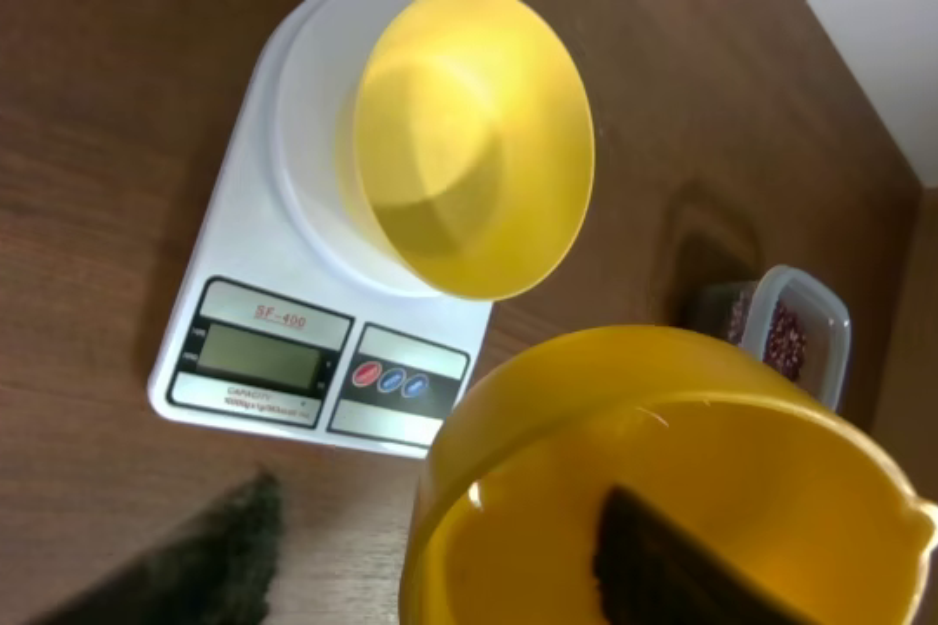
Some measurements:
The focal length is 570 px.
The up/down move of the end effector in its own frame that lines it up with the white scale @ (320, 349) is 5.5 centimeters down.
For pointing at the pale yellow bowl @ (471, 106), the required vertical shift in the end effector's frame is up.
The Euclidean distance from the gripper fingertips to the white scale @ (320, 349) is 17.2 centimeters.
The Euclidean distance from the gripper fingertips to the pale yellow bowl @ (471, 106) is 21.3 centimeters.
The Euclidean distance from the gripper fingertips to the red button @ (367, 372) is 18.2 centimeters.
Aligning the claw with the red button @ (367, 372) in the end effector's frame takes 3.8 centimeters left and 7.3 centimeters down.
